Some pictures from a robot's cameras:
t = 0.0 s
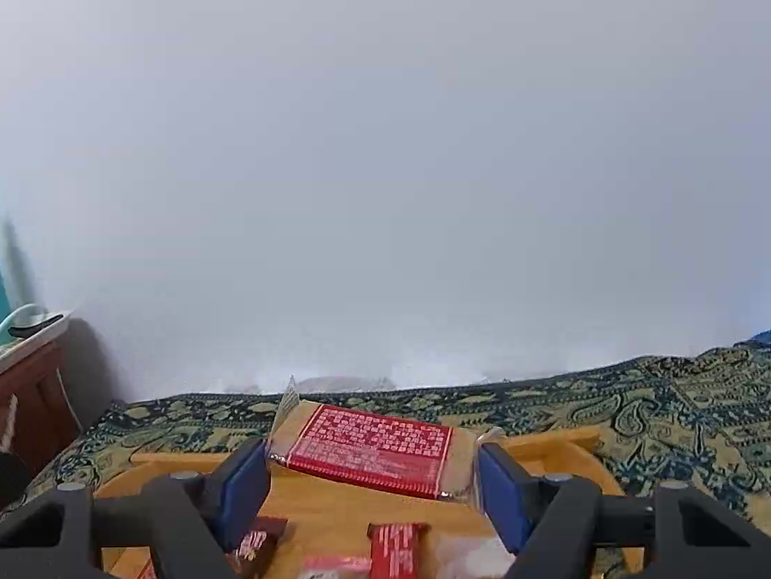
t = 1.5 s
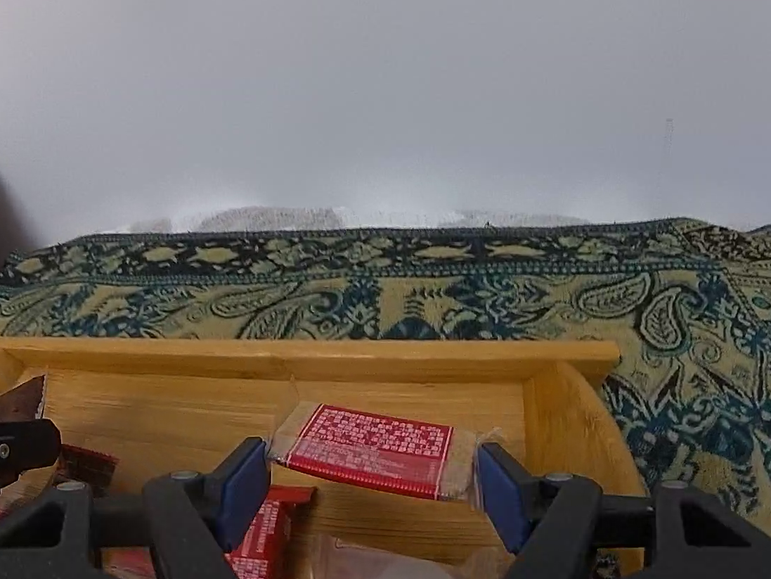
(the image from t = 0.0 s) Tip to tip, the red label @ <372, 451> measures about 4 centimeters.
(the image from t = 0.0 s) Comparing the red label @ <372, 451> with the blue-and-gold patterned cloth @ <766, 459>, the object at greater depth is the blue-and-gold patterned cloth.
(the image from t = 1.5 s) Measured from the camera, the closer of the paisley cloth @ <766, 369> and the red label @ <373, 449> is the red label.
